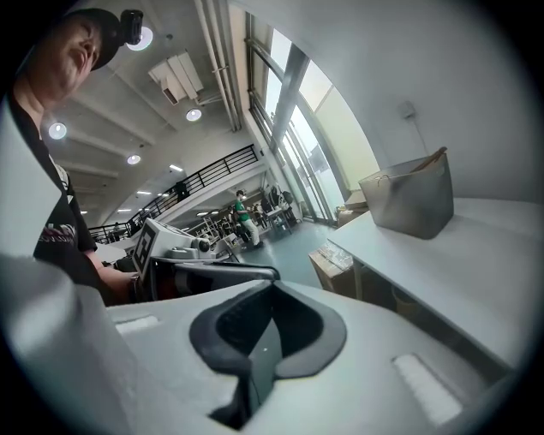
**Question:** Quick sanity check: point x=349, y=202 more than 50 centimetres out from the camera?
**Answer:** yes

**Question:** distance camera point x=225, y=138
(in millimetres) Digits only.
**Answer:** 4528

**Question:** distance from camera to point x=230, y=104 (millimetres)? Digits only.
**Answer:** 3499

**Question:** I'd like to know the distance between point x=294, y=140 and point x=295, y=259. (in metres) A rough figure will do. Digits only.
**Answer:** 2.46

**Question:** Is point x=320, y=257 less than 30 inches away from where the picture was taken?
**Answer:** no

